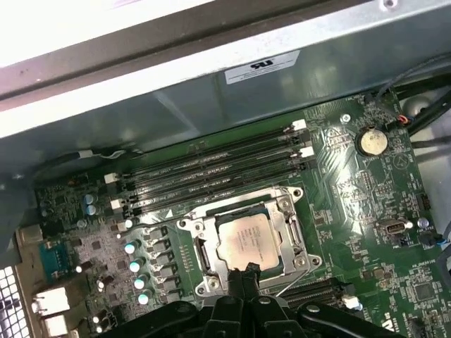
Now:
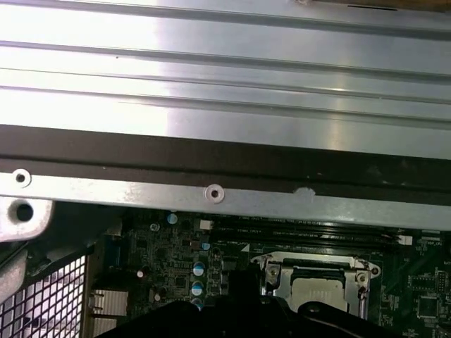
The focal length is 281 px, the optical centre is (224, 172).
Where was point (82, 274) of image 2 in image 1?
[12, 284]
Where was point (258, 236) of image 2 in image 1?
[176, 198]
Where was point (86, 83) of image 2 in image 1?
out of view
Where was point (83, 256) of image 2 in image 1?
[8, 267]
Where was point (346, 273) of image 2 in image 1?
[266, 204]
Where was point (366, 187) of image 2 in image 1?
moved
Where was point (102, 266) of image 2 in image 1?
[43, 273]
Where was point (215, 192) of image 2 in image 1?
moved
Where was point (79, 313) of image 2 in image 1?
[22, 319]
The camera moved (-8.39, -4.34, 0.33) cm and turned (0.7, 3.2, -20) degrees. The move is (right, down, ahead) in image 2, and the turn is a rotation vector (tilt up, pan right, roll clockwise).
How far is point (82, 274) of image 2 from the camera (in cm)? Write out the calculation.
Match in image 1: (12, 284)
Lens distortion: small
With the camera's turn undone = (12, 284) rotated by (-0.7, -3.2, 20) degrees = (-42, 207)
Disparity in x = -42 − 82 = -124 px
Pixels from centre = -42 − 224 = -266 px
Depth = (focal length × move right − pixels from centre × move ahead) / disparity = (281 × (-8.39) − (-266) × 0.33) / (-124) = (-2357.59 − (-87.78)) / (-124) = -2269.81 / (-124) = 18.3 cm
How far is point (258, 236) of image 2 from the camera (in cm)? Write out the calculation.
Match in image 1: (176, 198)
Lens distortion: small
With the camera's turn undone = (176, 198) rotated by (-0.7, -3.2, 20) degrees = (153, 181)
Disparity in x = 153 − 258 = -105 px
Pixels from centre = 153 − 224 = -71 px
Depth = (focal length × move right − pixels from centre × move ahead) / disparity = (281 × (-8.39) − (-71) × 0.33) / (-105) = (-2357.59 − (-23.43)) / (-105) = -2334.16 / (-105) = 22.2 cm
